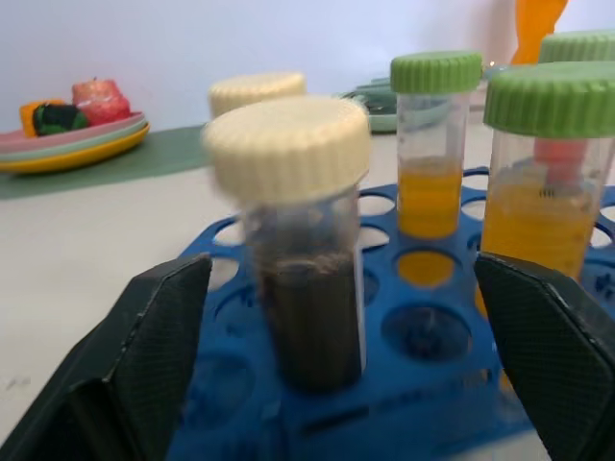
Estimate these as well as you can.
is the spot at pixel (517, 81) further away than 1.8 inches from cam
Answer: Yes
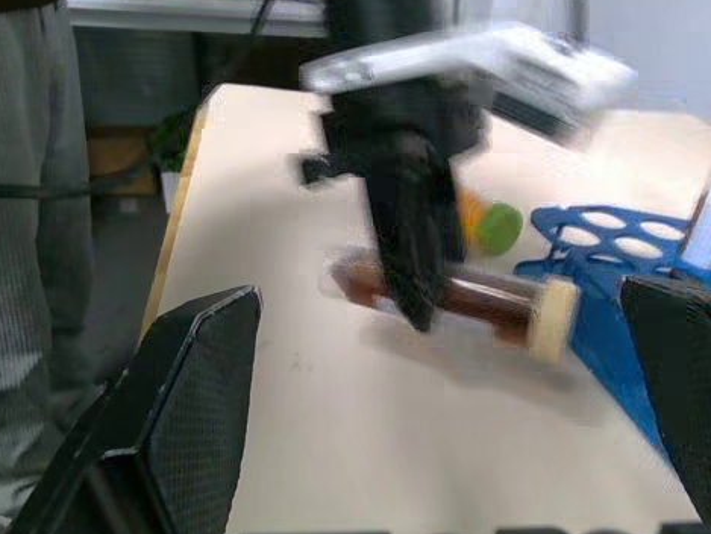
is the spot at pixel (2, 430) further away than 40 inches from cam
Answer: No
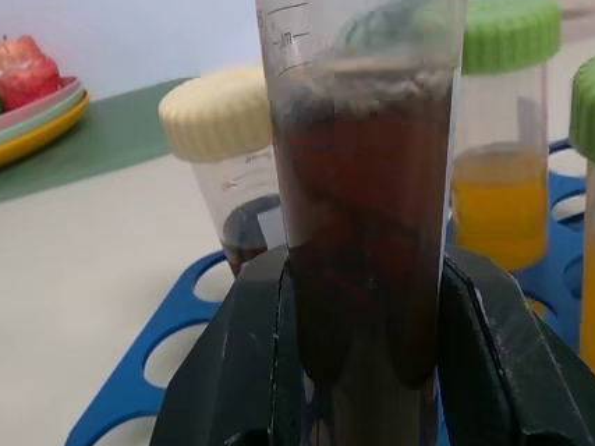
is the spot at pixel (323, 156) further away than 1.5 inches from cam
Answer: Yes
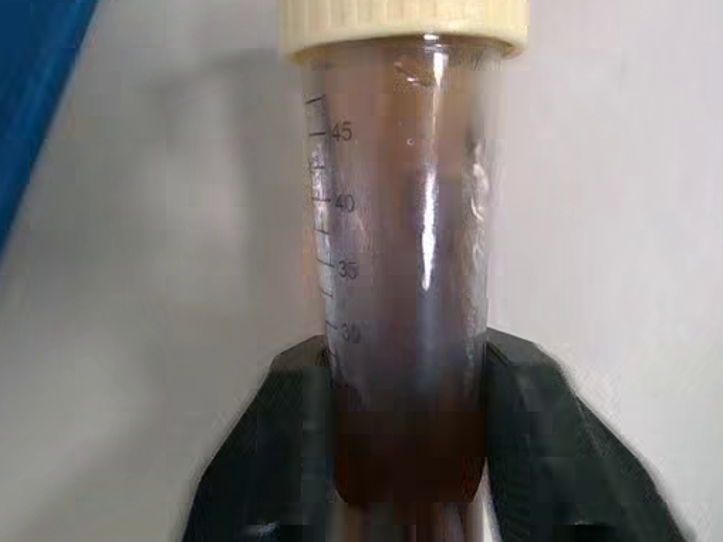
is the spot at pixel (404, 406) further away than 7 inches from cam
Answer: No
